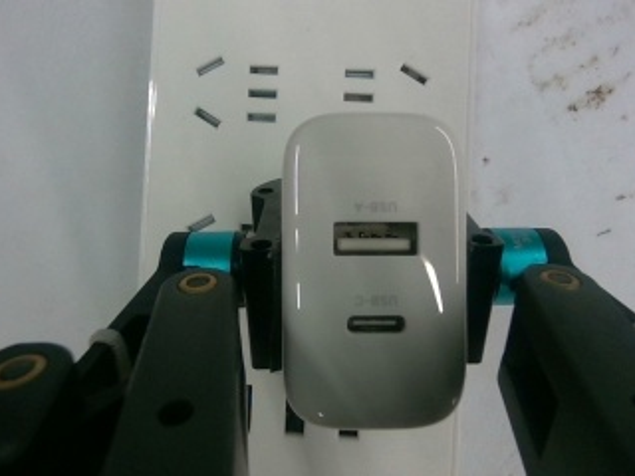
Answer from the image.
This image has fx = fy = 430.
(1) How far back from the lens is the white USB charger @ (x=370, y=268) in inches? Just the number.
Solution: 3.2
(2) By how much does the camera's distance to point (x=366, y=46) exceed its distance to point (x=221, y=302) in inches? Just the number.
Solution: 1.6
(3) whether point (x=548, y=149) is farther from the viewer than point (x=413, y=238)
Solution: Yes.
